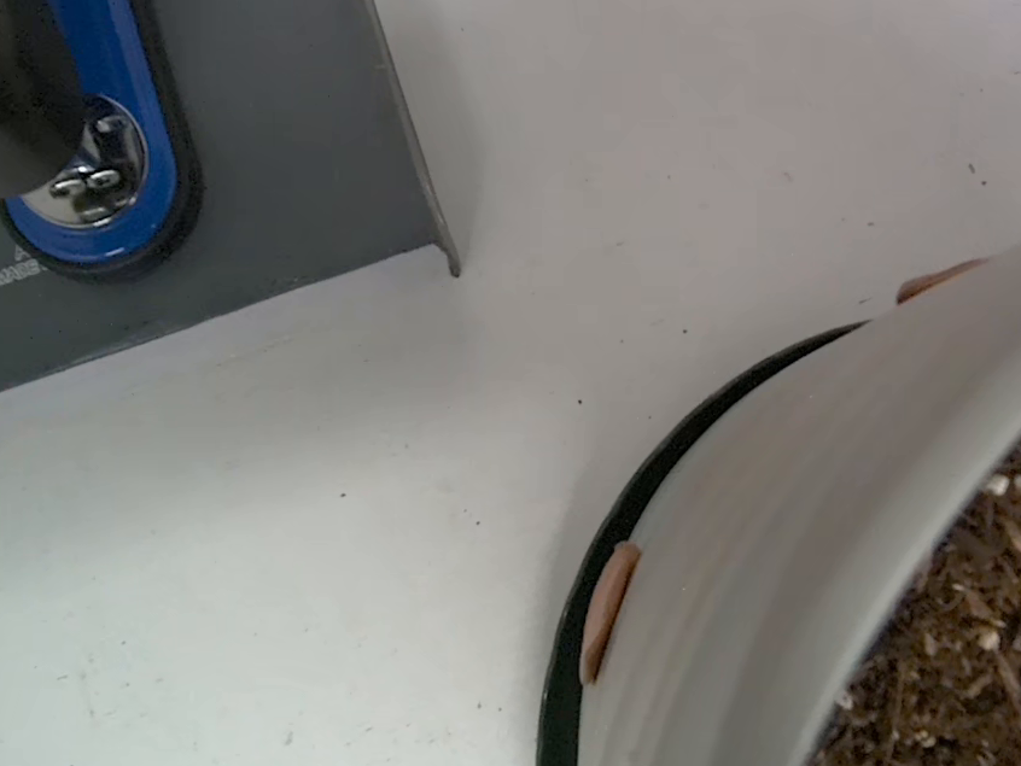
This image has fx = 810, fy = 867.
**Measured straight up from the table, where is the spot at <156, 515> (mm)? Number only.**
0

